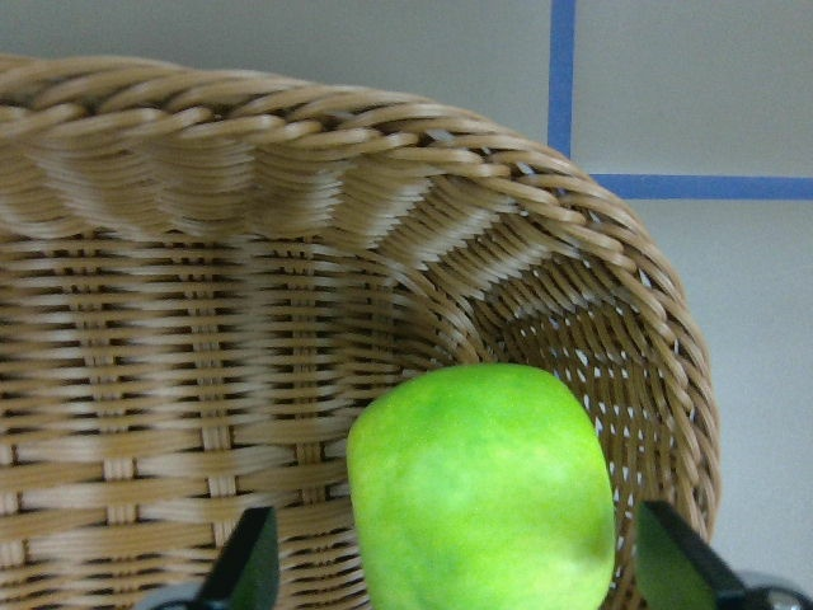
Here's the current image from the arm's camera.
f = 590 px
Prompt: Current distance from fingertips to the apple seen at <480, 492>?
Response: Around 0.8 in, I'd say.

